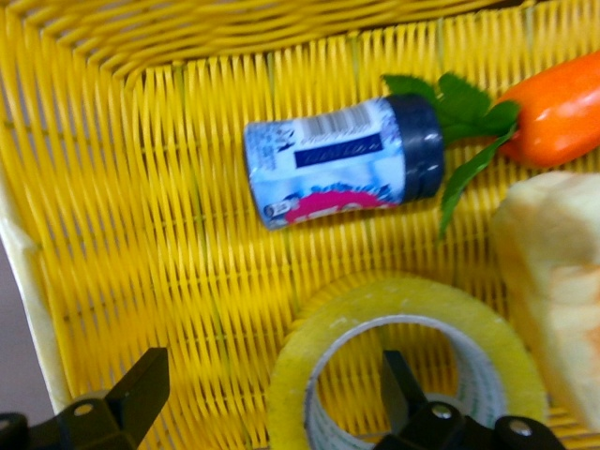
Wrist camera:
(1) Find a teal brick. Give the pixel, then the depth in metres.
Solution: not in this picture
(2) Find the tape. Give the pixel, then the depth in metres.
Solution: (394,309), 0.144 m
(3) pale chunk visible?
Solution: yes
